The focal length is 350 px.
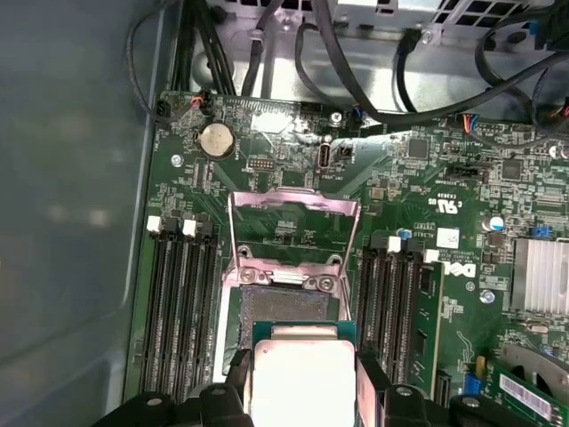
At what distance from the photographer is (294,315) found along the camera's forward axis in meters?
0.209

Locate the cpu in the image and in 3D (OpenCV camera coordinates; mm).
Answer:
(302,377), at (8, 67, 147)

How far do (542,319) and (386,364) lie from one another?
98 millimetres

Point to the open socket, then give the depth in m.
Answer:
[286,306], 0.209 m

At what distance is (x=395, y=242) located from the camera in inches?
7.66

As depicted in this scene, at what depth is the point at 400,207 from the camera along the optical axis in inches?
8.42

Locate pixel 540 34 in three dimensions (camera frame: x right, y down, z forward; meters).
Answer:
(0.126, -0.090, 0.171)

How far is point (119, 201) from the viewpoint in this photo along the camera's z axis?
0.187 metres

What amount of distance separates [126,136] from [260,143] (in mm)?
76

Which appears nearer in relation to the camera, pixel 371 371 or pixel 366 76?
pixel 371 371

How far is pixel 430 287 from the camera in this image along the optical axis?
7.40 inches

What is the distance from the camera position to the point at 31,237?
12.3 cm

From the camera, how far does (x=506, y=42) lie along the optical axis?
23.5cm

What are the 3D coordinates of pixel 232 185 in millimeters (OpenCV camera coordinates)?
(-31, -20, 216)

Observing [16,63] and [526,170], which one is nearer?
[16,63]

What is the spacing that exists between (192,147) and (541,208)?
0.217m

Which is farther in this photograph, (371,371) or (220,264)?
(220,264)

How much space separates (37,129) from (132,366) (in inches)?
5.90

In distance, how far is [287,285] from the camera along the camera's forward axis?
0.208 metres
